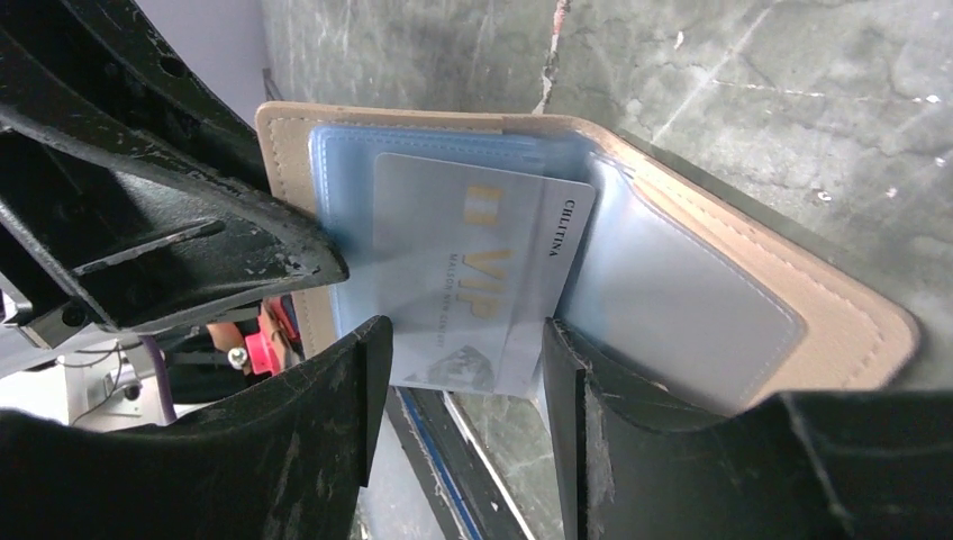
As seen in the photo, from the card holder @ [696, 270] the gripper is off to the left.
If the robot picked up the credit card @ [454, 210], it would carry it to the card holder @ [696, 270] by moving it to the right in the frame.
